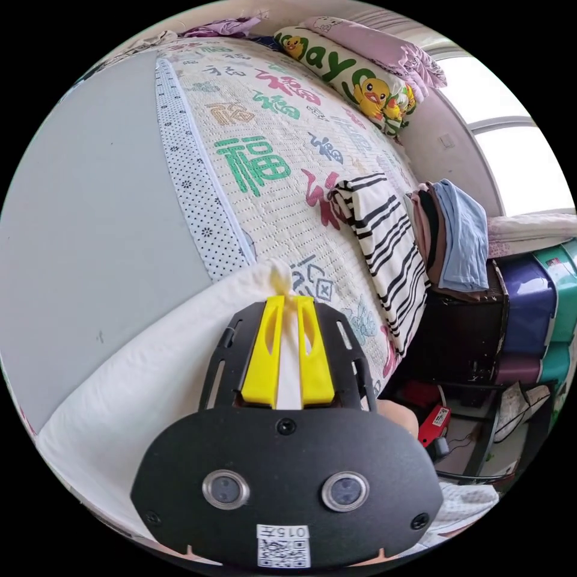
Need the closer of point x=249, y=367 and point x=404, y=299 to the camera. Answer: The closer one is point x=249, y=367.
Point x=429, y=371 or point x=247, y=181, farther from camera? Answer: My answer is point x=429, y=371.
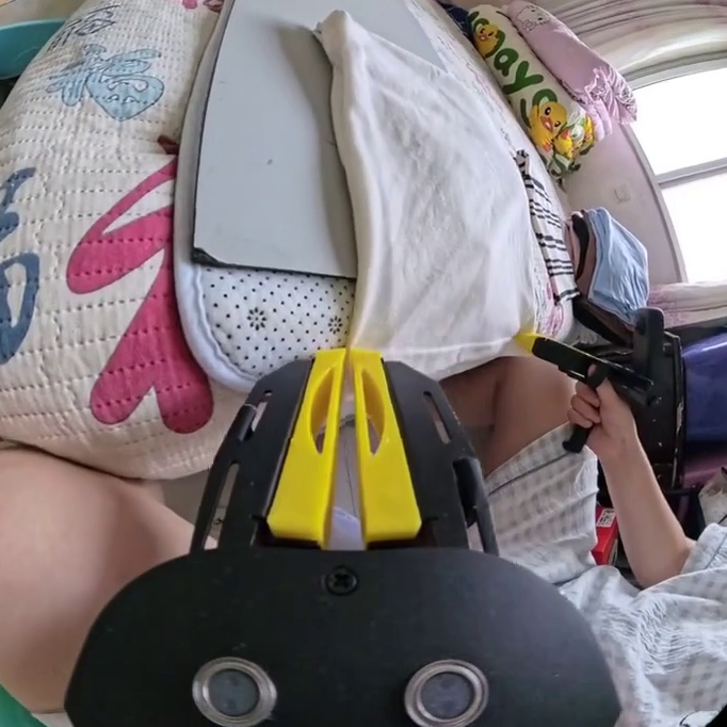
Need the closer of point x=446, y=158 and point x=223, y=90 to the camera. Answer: The closer one is point x=223, y=90.
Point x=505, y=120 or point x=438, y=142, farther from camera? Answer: My answer is point x=505, y=120.
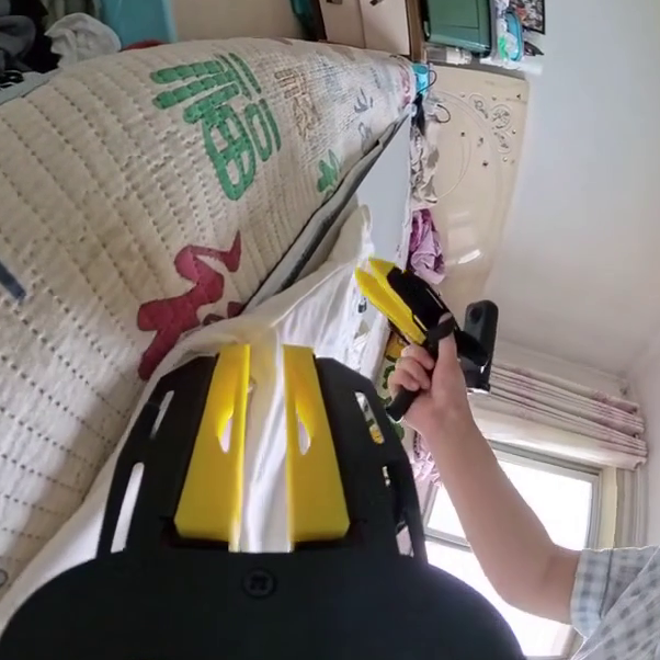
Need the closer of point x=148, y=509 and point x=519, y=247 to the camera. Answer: The closer one is point x=148, y=509.
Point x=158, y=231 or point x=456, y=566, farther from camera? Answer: My answer is point x=456, y=566.
